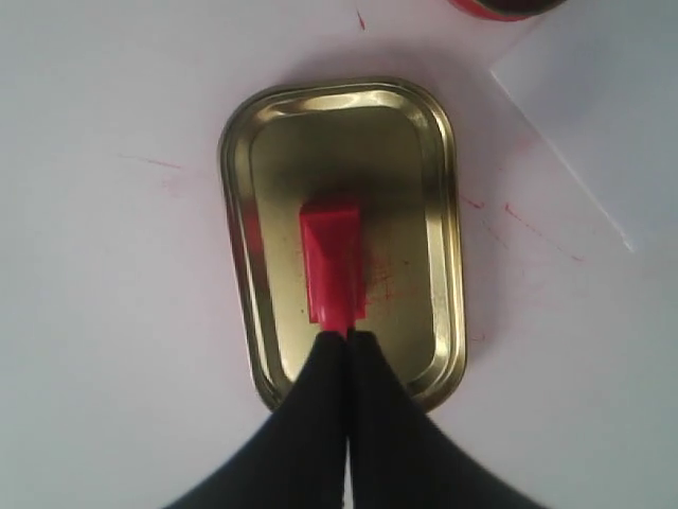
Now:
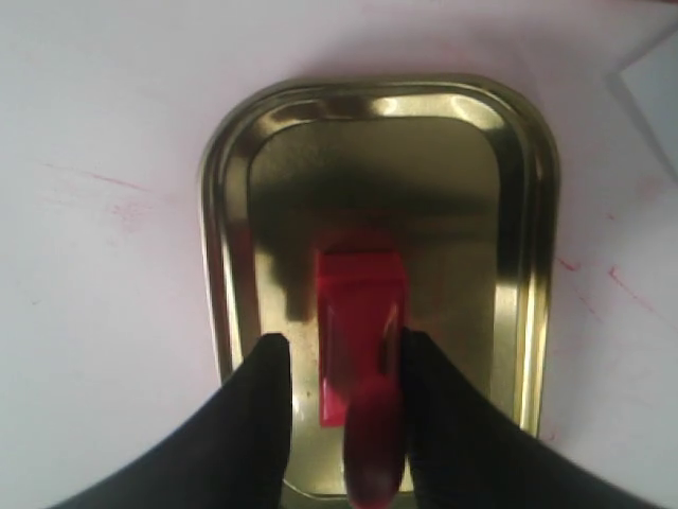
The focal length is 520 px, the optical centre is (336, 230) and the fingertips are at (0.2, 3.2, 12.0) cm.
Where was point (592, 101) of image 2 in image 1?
[474, 89]
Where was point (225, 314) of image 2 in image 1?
[241, 251]
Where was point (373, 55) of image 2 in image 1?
[326, 69]
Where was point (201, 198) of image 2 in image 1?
[220, 169]
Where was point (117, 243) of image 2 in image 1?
[164, 207]
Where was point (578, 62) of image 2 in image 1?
[461, 64]
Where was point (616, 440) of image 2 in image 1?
[530, 341]
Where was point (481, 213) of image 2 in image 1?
[408, 170]
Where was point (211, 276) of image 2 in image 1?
[230, 224]
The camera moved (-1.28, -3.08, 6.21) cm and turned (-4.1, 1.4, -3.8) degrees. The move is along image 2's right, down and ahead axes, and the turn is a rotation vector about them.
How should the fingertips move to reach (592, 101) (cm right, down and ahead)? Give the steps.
In image 1: (474, 89)
Lens distortion: small
With the camera's turn undone = (474, 89) rotated by (4.1, -1.4, 3.8) degrees = (474, 59)
Shift in x = 474 − 592 = -118 px
Pixels from centre = 474 − 336 = 138 px
Depth = (focal length × move right − pixels from centre × move ahead) ÷ shift = (520 × (-1.28) − 138 × 6.21) ÷ (-118) = (-665.6 − 856.98) ÷ (-118) = -1522.58 ÷ (-118) = 12.9 cm
Right of the camera = (x − centre x) × depth ÷ focal length = (592 − 336) × 12.9 ÷ 520 = 6.4 cm
Down from the camera = (y − centre y) × depth ÷ focal length = (101 − 230) × 12.9 ÷ 520 = -3.2 cm
Offset = (right, down, depth) − fingertips = (6.4, -3.2, 12.9) − (0.2, 3.2, 12.0) = (6.2, -6.4, 0.9) cm
Between the fingers? no
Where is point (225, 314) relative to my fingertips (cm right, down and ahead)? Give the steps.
In image 1: (241, 251)
Lens distortion: small
With the camera's turn undone = (241, 251) rotated by (4.1, -1.4, 3.8) degrees = (228, 207)
Shift in y = 207 − 314 = -107 px
Pixels from centre = 207 − 230 = -23 px
Depth = (focal length × move down − pixels from centre × move ahead) ÷ shift = (520 × (-3.08) − (-23) × 6.21) ÷ (-107) = (-1601.6 − (-142.83)) ÷ (-107) = -1458.77 ÷ (-107) = 13.6 cm
Right of the camera = (x − centre x) × depth ÷ focal length = (225 − 336) × 13.6 ÷ 520 = -2.9 cm
Down from the camera = (y − centre y) × depth ÷ focal length = (314 − 230) × 13.6 ÷ 520 = 2.2 cm
Offset = (right, down, depth) − fingertips = (-2.9, 2.2, 13.6) − (0.2, 3.2, 12.0) = (-3.1, -1.0, 1.6) cm
Between the fingers? no
